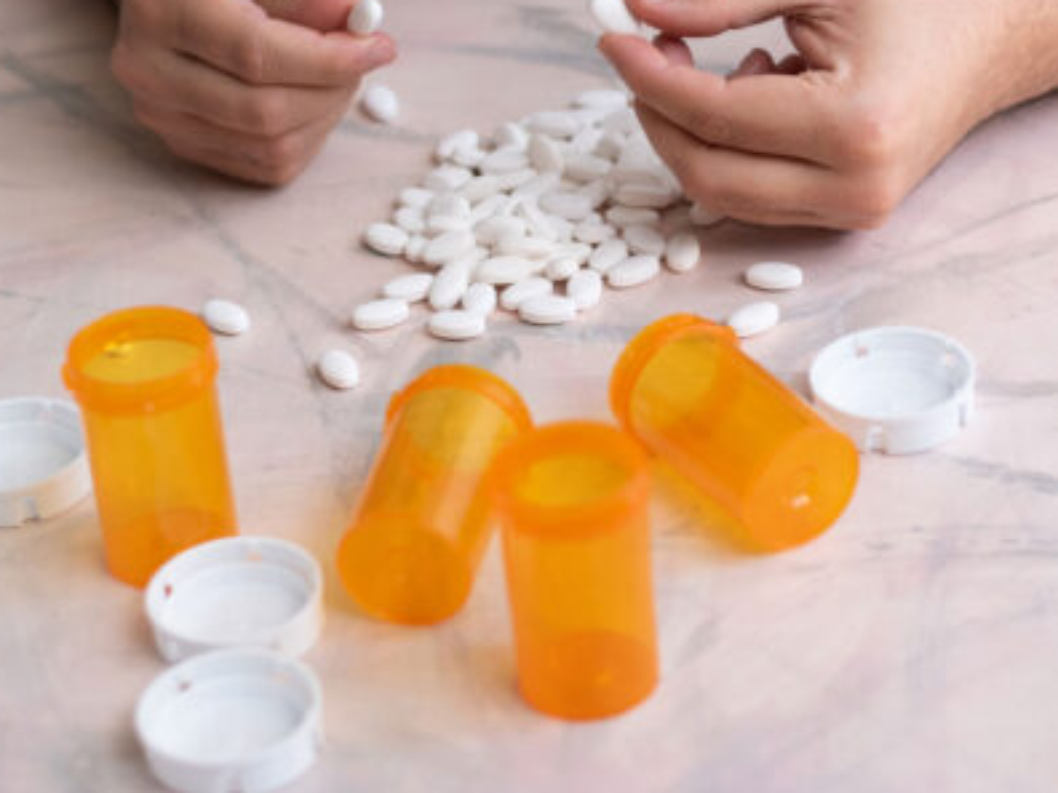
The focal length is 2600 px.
Q: What's the distance from my viewpoint to the pill bottle lid @ (236, 599)?
A: That's 58.2 centimeters.
Q: The pill bottle lid @ (236, 599) — real length?
A: 3.9 centimeters or so.
